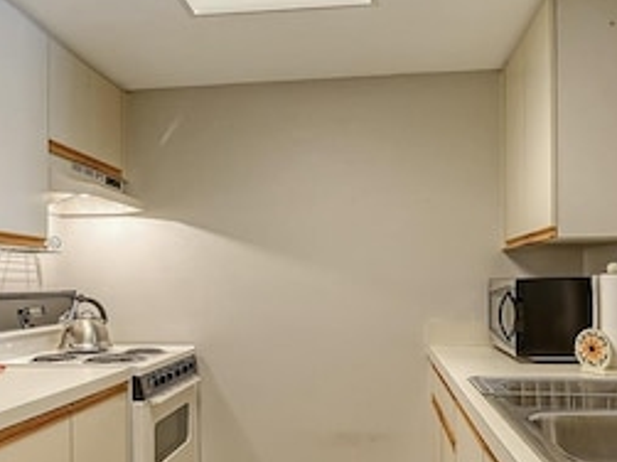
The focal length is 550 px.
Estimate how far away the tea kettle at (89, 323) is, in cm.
239.5
